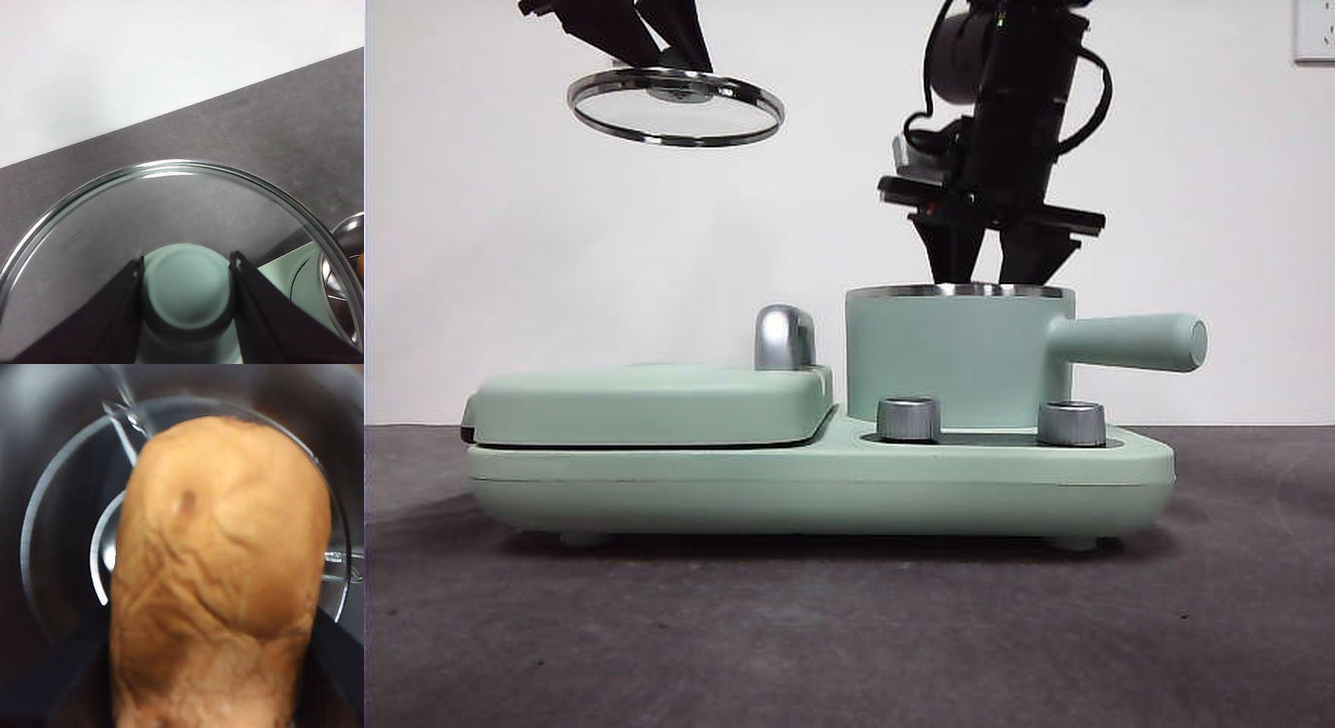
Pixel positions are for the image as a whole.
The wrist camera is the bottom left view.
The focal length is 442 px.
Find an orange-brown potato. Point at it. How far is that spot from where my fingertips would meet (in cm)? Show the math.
Where the fingertips would meet: at (205, 602), depth ≈ 12.3 cm
Orange-brown potato: at (218, 567), depth ≈ 8.5 cm
Ahead = object depth − fingertip depth = 8.5 − 12.3 = -3.8 cm
Right of the fingertips ≈ 0.2 cm
Down from the fingertips ≈ -1.6 cm
Distance = √(ahead² + right² + down²) = √((-3.8)² + 0.2² + (-1.6)²) = 4.1 cm
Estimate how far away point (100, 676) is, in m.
0.08
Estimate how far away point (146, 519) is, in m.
0.09
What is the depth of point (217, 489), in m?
0.09
